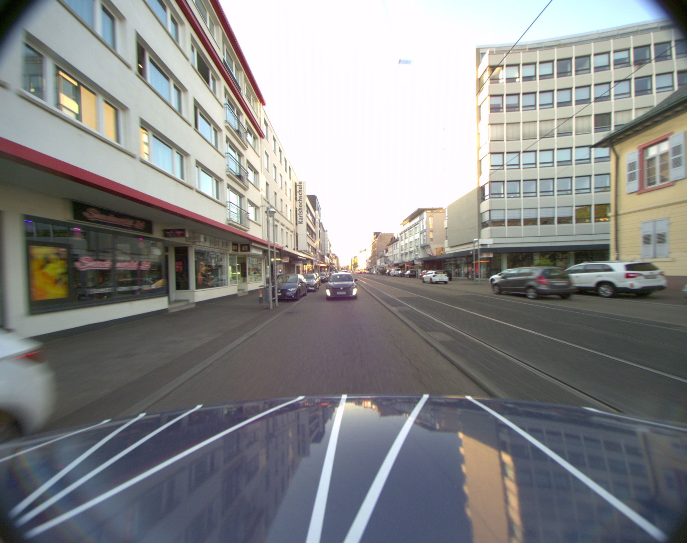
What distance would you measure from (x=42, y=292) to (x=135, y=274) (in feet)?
8.10

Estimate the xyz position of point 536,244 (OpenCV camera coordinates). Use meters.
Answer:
(21.51, -3.37, 27.12)

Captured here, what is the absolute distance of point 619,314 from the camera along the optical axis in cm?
823

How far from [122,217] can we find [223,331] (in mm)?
4483

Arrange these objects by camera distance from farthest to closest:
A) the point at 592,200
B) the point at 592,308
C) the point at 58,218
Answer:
the point at 592,200 → the point at 592,308 → the point at 58,218

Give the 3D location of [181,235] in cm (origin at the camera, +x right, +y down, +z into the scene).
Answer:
(-589, -141, 869)

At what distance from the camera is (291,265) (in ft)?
98.2

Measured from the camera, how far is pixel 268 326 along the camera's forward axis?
758cm

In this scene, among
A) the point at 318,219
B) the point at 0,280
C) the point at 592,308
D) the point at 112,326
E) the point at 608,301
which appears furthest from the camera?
the point at 318,219

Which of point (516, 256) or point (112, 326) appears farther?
point (516, 256)

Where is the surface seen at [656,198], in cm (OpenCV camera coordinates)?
(1623, -394, 1255)

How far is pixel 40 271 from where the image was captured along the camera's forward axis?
17.7 feet

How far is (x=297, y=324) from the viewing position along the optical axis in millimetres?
7788

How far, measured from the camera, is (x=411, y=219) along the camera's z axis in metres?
62.9

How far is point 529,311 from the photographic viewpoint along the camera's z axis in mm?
8513

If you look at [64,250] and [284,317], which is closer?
[64,250]

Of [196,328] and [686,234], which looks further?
[686,234]

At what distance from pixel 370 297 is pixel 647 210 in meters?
15.5

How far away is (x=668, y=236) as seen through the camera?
12108mm

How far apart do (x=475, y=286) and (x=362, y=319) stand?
18.0 metres

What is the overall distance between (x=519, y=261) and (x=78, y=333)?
136ft

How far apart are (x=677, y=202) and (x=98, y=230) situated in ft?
77.1

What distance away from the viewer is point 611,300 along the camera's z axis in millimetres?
11159
